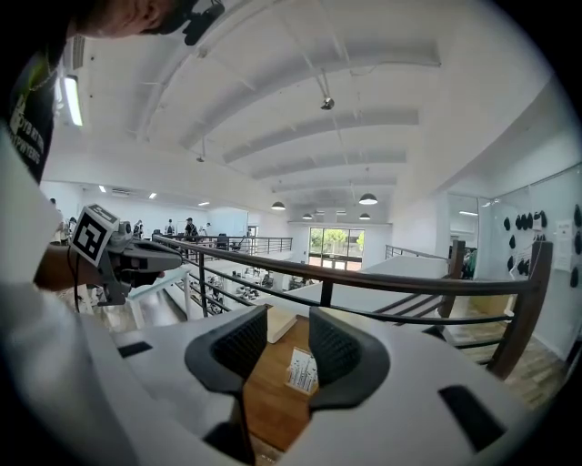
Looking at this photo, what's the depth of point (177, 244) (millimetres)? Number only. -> 1732
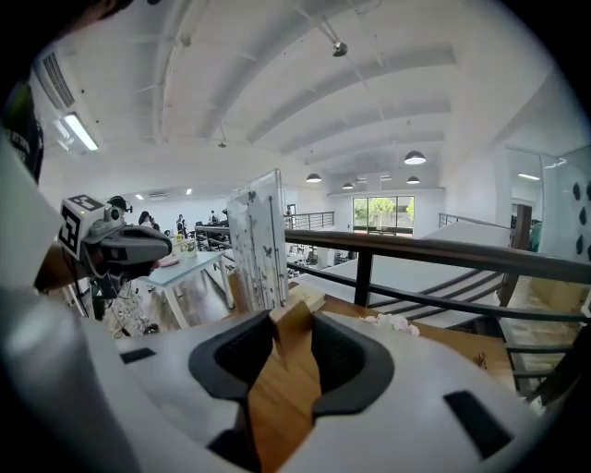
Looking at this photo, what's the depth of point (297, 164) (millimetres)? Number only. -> 5339
